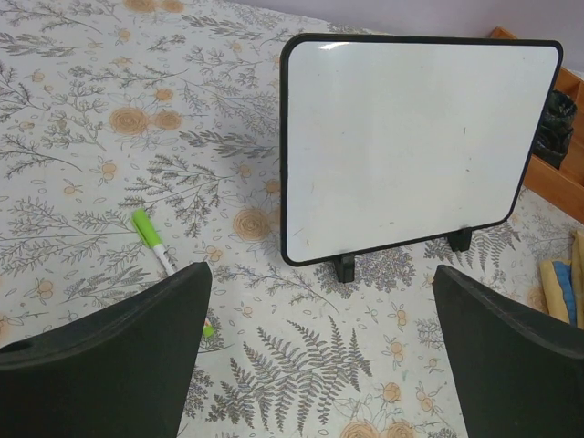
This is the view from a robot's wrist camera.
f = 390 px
depth of the surface at <106, 321>
(in millimetres)
About 93 millimetres from the camera.
depth of the surface at <10, 333>
(in millimetres)
About 336 millimetres from the camera.
depth of the surface at <492, 151>
(in millimetres)
About 401 millimetres from the camera.
depth of the surface at <220, 404>
(in millimetres)
About 340 millimetres from the camera.
